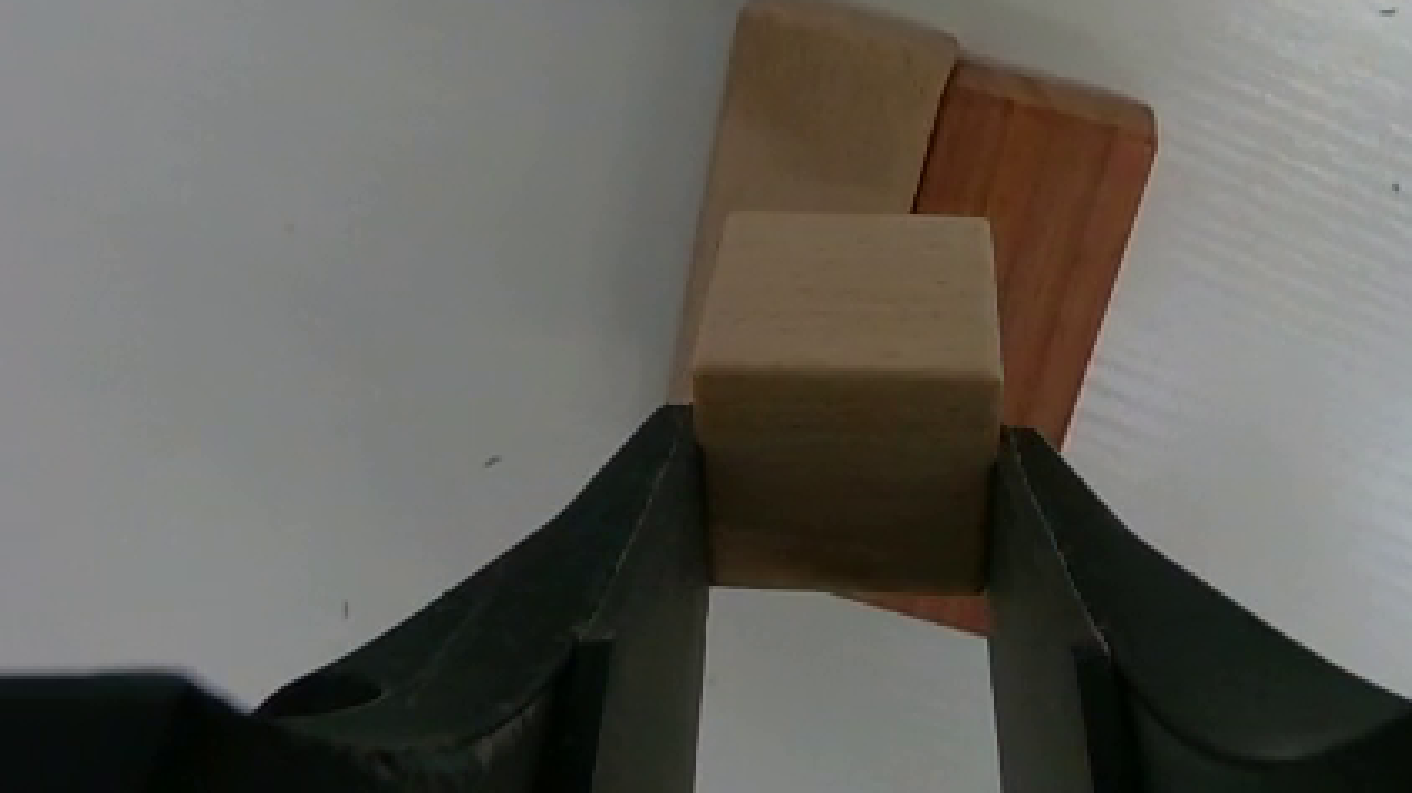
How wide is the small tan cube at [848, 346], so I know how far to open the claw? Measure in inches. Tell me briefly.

The width across the small tan cube at [848, 346] works out to 1.2 inches.

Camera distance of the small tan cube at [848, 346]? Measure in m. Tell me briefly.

The small tan cube at [848, 346] lies at roughly 0.129 meters from the camera.

